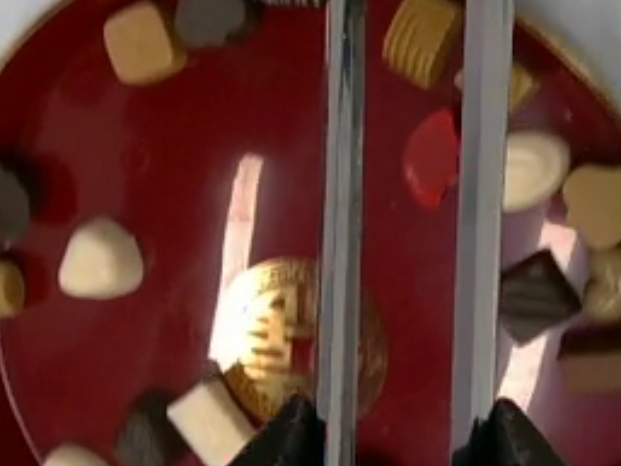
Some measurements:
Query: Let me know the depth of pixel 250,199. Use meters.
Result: 0.362 meters
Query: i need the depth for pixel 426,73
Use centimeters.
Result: 30.7 centimeters
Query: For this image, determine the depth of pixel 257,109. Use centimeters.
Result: 35.3 centimeters
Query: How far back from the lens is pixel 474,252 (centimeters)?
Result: 13.8 centimeters
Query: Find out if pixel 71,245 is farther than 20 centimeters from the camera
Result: Yes
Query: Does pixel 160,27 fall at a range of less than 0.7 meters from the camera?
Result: Yes
